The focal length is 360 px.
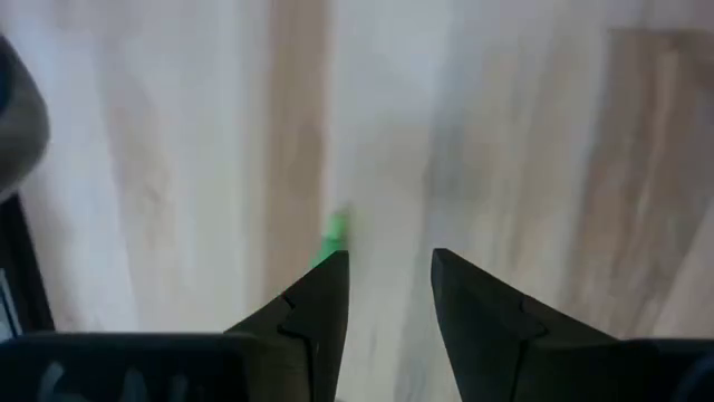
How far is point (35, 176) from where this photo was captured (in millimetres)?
229

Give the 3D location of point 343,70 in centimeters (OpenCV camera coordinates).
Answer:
(-0.6, -5.1, 13.8)

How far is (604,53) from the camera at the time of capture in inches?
4.25

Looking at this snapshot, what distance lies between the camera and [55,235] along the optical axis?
24.3 centimetres

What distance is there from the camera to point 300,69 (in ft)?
0.47

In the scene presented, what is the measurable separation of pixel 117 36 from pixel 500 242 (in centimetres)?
19.6

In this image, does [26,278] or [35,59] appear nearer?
[35,59]

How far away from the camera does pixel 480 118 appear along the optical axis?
126mm

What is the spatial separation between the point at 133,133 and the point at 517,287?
0.20 meters

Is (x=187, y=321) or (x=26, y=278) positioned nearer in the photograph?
(x=187, y=321)

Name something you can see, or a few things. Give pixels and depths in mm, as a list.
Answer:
- green marker (331, 236): 163 mm

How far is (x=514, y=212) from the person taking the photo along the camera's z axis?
0.433ft

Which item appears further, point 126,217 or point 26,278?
point 26,278

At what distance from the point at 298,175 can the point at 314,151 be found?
1.4 cm

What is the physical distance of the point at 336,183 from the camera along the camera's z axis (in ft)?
0.51

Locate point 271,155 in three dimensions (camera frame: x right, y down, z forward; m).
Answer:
(-0.039, -0.022, 0.161)

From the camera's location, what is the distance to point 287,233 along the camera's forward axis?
0.17 meters

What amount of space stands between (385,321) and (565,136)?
0.11 metres
